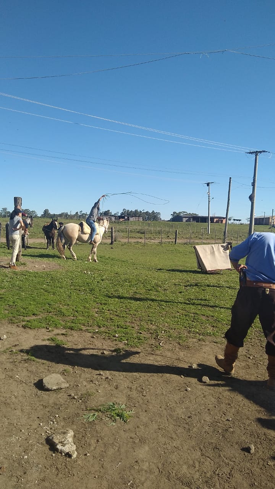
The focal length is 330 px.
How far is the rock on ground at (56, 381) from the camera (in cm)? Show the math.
Edges: (42, 382), (67, 383)
Physical size ≈ 36.2 cm
Size in the image = √((67 - 42)² + (383 - 382)²) = 25 px
Depth = focal length × physical size / size in the image = 330 × 36.2 / 25 = 477.8 cm
